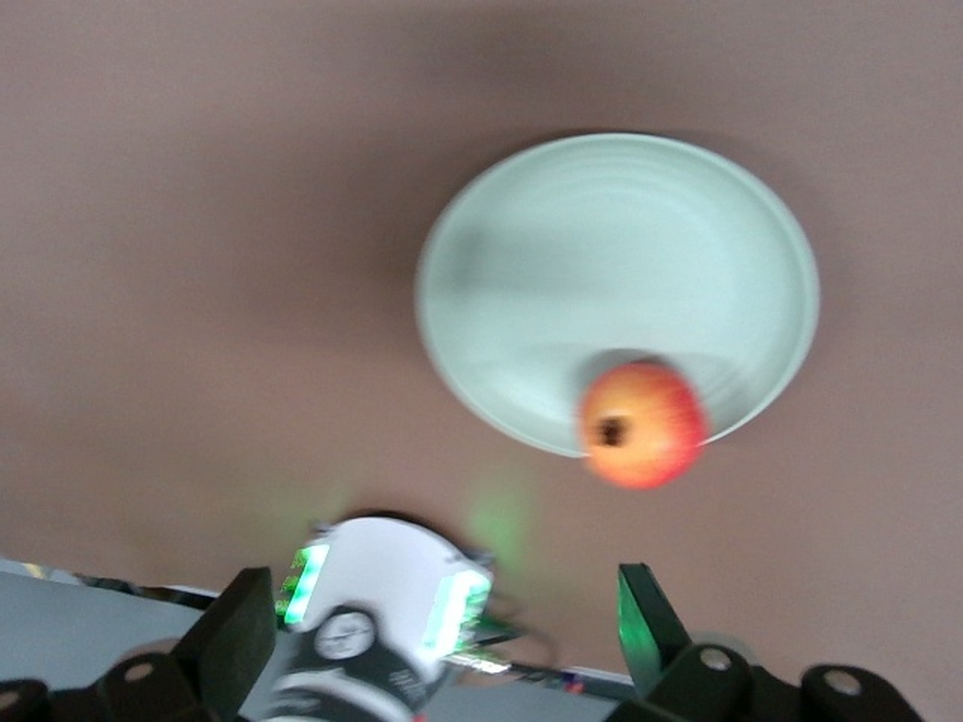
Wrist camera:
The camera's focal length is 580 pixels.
**What's the sideways correction so the jaws line up with the apple near (643, 427)? (in mm) No need to be exact.**
101 mm right

**Along the hand's up/down axis, how far is the apple near (643, 427) from the gripper's pointing line? (in mm) No need to be exact.**
5 mm up

**How much reach is still needed along the approach axis to get level with the apple near (643, 427)? (in mm) No need to be exact.**
162 mm

